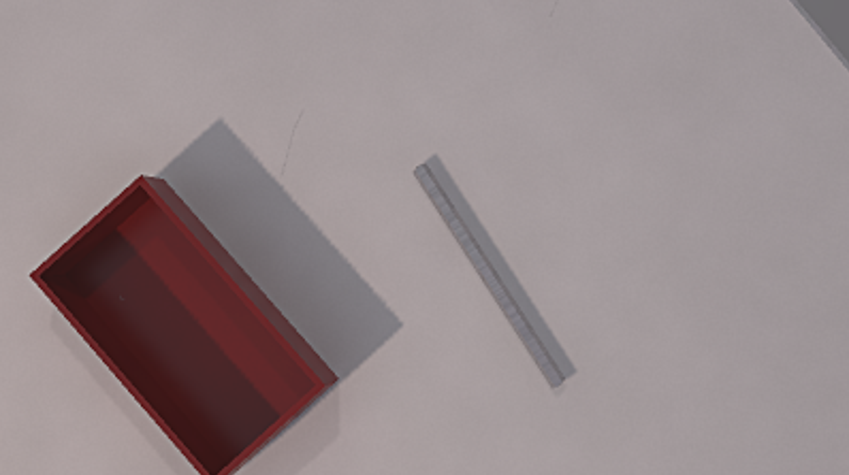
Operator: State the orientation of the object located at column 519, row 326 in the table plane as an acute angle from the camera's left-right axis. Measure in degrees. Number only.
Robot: 57
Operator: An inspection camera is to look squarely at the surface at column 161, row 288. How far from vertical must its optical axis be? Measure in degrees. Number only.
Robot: 0
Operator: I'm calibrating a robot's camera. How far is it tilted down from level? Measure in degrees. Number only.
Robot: 84
